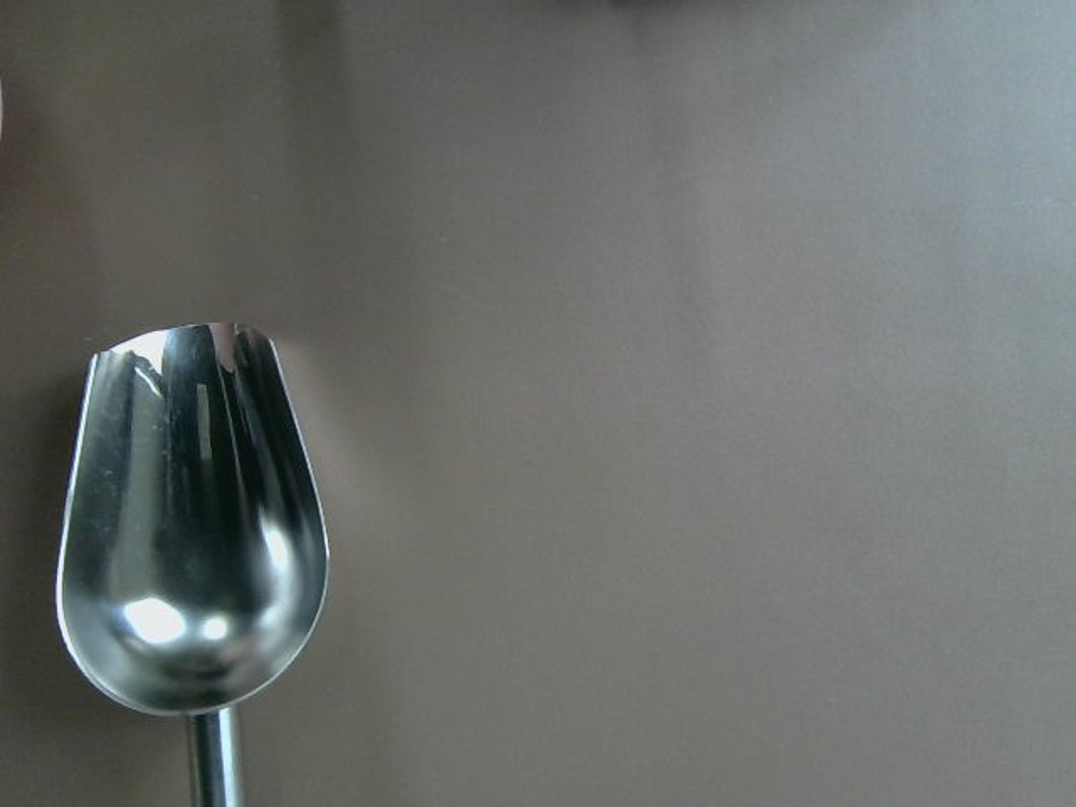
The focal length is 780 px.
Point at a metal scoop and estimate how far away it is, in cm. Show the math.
Location: (192, 575)
Edges: (176, 712), (221, 323)
Span in pixels = √((221 − 176)² + (712 − 323)²) = 392 px
Real span ≈ 14.8 cm
Distance = focal length × real span / span in pixels = 780 × 14.8 / 392 = 29.4 cm
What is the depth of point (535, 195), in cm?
33.7
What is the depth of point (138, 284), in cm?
32.3
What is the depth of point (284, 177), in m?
0.329
